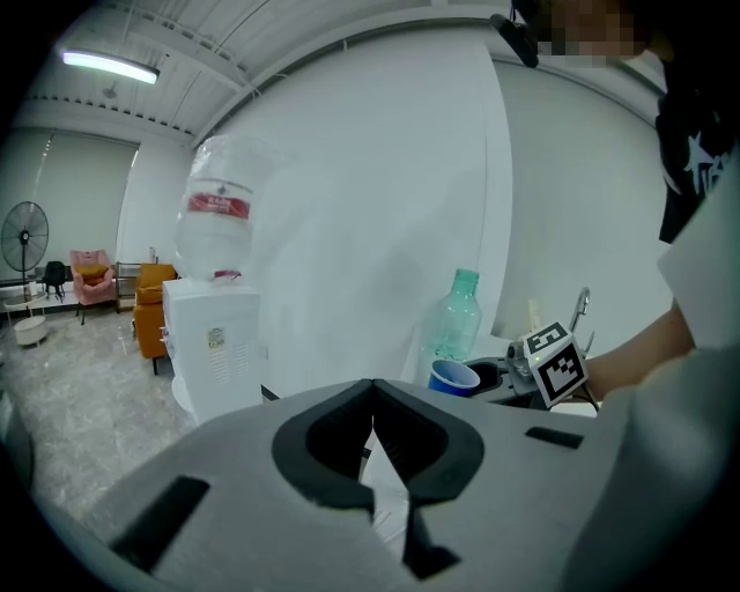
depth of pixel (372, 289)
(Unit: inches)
approximately 26.2 in

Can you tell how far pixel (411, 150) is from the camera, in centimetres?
approximately 56.8 cm

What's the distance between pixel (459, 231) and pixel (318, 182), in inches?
approximately 26.7 in

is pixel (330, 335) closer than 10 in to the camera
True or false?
false

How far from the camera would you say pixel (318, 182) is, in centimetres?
approximately 74.3 cm

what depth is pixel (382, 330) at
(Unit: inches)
approximately 26.0 in

